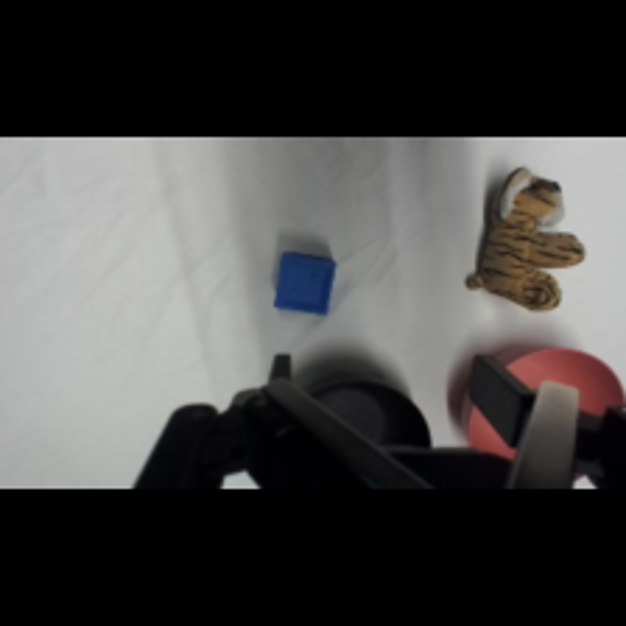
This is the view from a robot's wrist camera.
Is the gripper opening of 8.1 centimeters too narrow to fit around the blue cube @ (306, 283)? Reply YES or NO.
NO
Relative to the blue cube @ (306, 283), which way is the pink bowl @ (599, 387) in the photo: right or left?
Right
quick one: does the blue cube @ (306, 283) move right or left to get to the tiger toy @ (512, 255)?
Right
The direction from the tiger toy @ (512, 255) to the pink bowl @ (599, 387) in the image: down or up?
Down
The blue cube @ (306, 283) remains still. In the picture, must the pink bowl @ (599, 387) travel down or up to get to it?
Up
